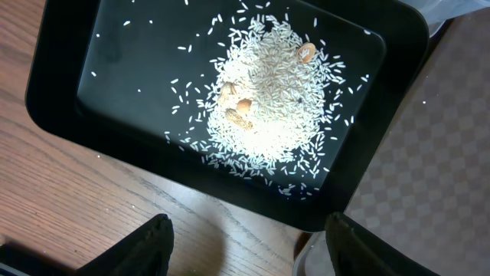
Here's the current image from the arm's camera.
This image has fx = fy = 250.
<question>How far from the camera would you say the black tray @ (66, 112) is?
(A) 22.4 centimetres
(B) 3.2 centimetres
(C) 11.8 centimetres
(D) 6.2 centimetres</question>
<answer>A</answer>
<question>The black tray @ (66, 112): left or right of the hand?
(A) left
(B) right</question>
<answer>A</answer>
